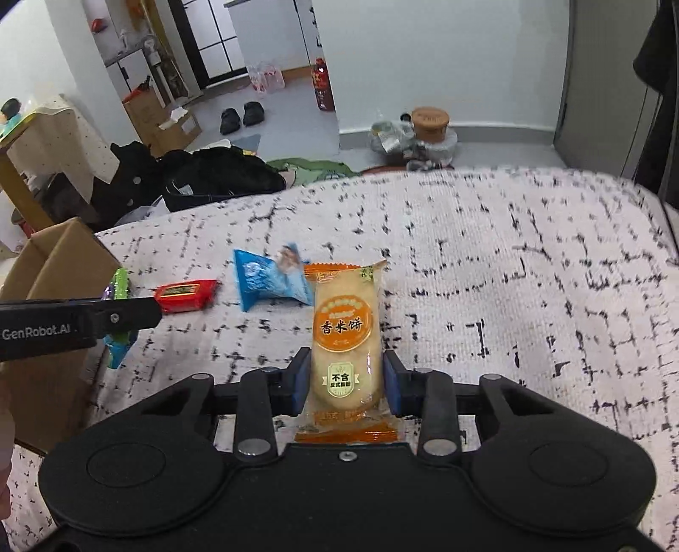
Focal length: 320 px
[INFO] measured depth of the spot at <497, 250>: 19.1 cm
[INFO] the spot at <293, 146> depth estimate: 132.6 cm
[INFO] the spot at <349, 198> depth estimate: 27.6 cm
